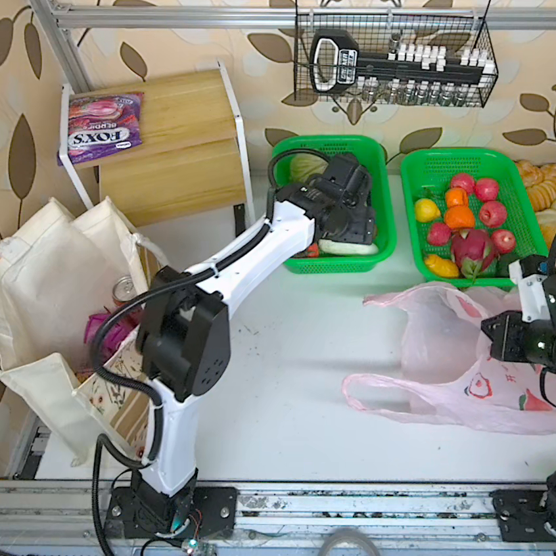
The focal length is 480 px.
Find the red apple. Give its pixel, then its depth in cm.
(493, 215), 106.8 cm
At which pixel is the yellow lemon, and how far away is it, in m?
(426, 210), 1.091 m
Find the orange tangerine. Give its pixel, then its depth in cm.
(459, 216), 106.2 cm
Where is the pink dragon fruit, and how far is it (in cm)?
(472, 250), 96.7 cm
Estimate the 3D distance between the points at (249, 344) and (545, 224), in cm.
67.4
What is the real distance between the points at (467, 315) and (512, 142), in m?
0.565
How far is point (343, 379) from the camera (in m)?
0.710
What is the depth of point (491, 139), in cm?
118.6
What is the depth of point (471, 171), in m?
1.169
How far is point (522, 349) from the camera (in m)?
0.637
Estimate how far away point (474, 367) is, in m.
0.711
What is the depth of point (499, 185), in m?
1.123
